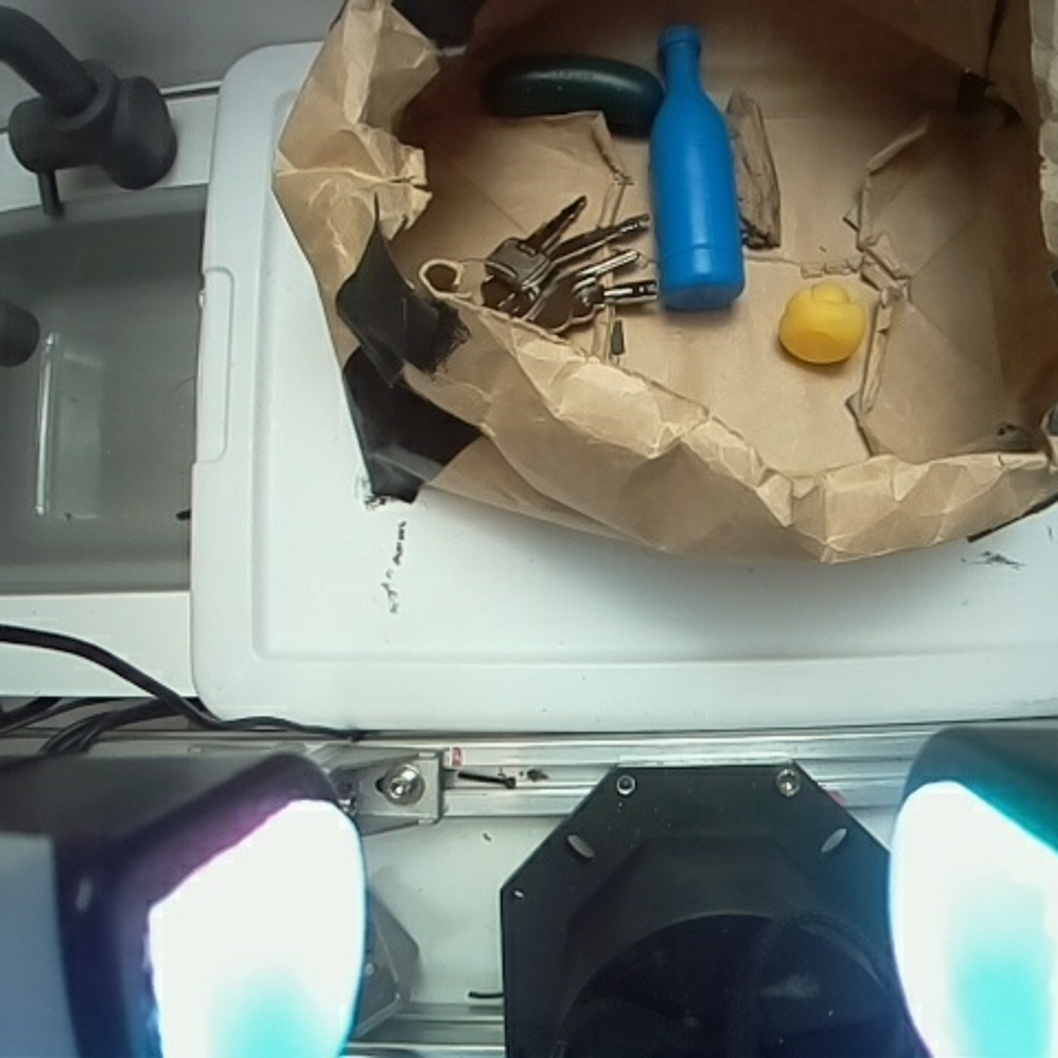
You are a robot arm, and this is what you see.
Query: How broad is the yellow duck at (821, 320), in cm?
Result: 3.4
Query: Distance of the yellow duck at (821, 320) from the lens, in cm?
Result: 27.7
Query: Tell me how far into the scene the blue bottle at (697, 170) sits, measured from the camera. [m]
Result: 0.272
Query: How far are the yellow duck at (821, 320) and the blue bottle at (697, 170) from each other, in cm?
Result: 7.4
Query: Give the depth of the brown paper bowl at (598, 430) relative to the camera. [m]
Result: 0.182
